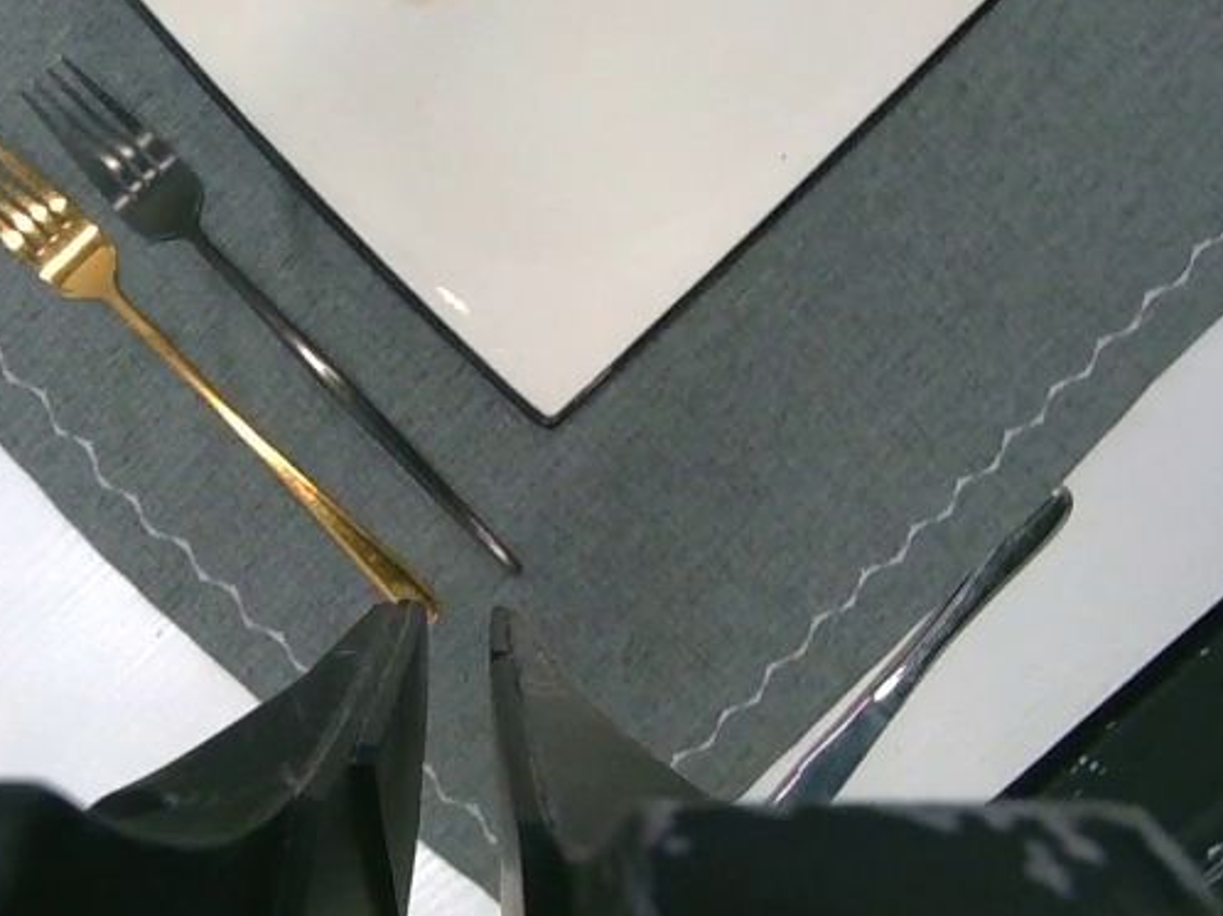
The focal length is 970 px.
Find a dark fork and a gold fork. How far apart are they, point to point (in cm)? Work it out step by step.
Dark fork: at (138, 173), depth ~ 31.0 cm
Gold fork: at (18, 205), depth ~ 30.7 cm
Gap in the image plane ~ 3.9 cm
Depth gap = 31.0 - 30.7 = 0.3 cm
Total distance = sqrt(gap in the image plane**2 + depth gap**2) = sqrt(3.9**2 + 0.3**2) = 3.9 cm
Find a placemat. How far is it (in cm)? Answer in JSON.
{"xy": [907, 359], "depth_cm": 32.4}
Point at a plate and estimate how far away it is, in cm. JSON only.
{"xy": [548, 114], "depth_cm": 30.6}
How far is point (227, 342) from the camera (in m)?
0.318
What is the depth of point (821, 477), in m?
0.326
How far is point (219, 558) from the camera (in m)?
0.322
